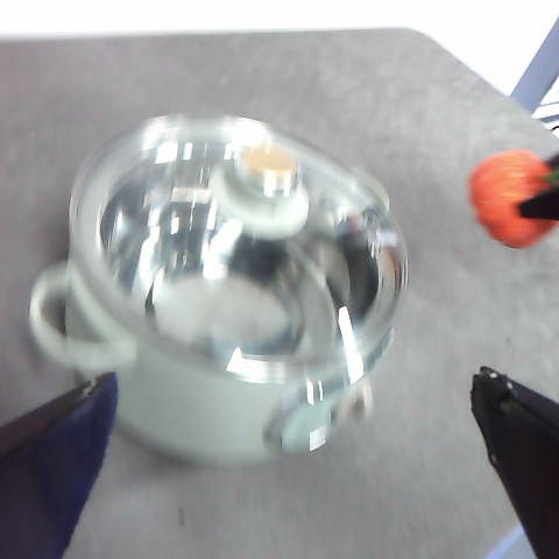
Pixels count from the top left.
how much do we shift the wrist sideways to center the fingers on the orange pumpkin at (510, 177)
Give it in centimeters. 17.6 to the right
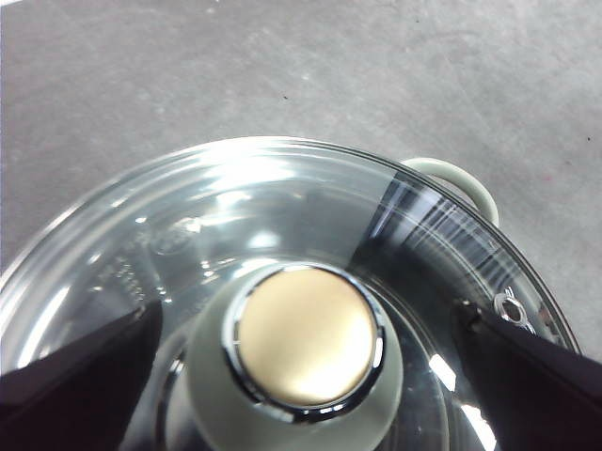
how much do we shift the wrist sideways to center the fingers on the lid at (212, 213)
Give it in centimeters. 5.2 to the left
